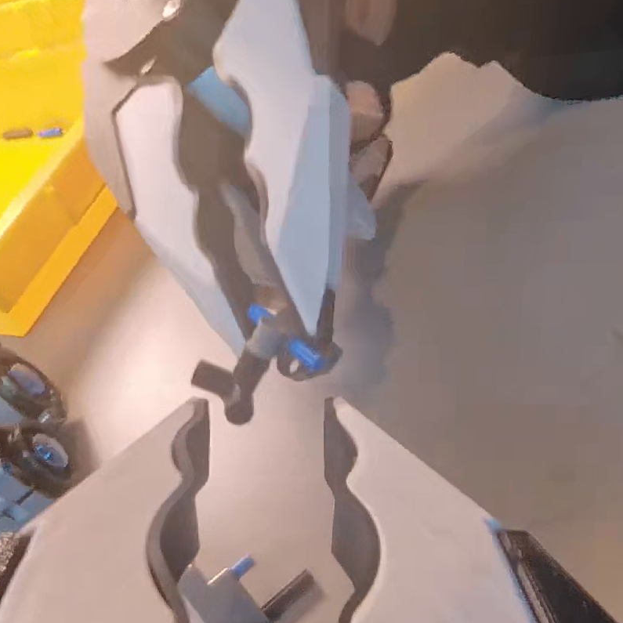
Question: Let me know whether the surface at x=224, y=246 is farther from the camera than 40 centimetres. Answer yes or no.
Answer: No.

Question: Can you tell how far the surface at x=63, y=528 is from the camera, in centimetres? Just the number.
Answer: 8.9

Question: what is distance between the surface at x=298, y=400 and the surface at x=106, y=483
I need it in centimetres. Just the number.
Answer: 14.9

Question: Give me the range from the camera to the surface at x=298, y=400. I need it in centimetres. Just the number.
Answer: 24.7

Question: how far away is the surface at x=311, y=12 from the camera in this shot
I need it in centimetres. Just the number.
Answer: 18.4

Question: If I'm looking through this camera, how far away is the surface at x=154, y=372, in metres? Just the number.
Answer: 0.283

